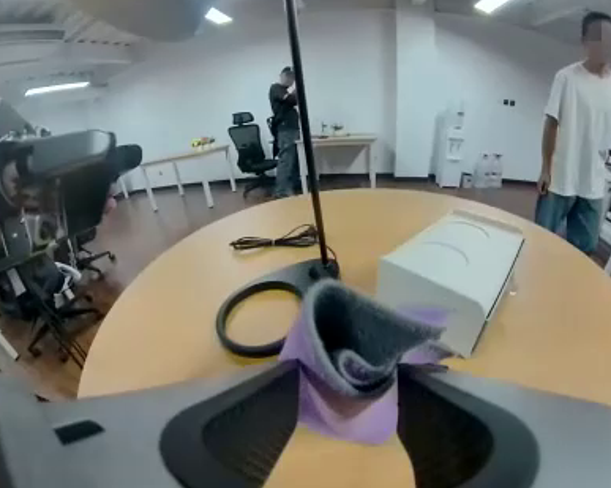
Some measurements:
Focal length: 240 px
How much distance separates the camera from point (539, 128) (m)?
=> roughly 2.438 metres
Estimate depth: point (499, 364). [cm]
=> roughly 20.1 centimetres
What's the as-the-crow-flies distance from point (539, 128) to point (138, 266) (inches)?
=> roughly 223.4 inches
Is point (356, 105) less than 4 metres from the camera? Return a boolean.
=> true
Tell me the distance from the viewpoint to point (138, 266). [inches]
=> roughly 84.4 inches
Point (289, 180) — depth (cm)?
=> roughly 315.7 centimetres
